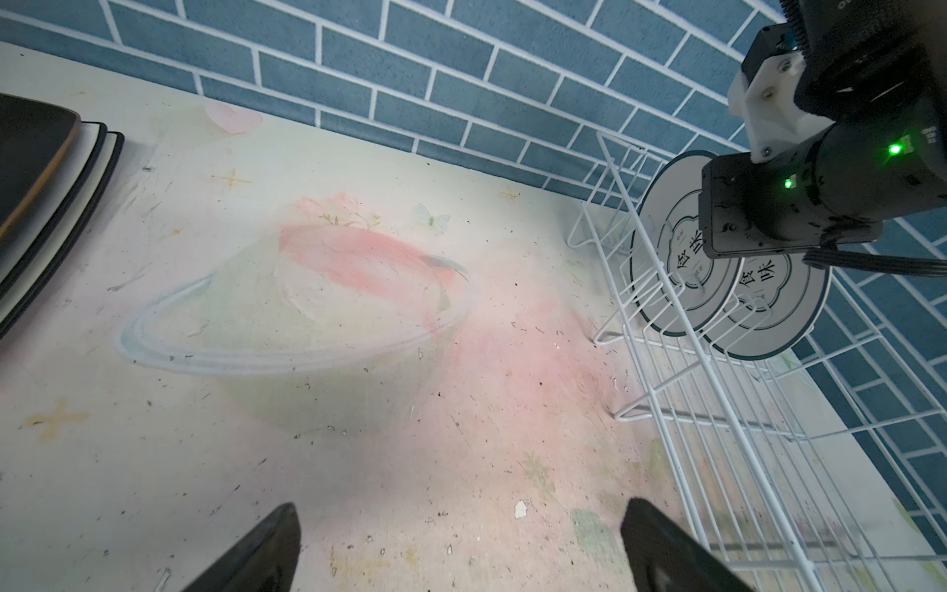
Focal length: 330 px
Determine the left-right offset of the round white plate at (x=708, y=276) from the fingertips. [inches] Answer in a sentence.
The left-right offset of the round white plate at (x=708, y=276) with respect to the end effector is 10.0 in right.

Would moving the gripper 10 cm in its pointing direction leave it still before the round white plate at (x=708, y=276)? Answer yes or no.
Yes

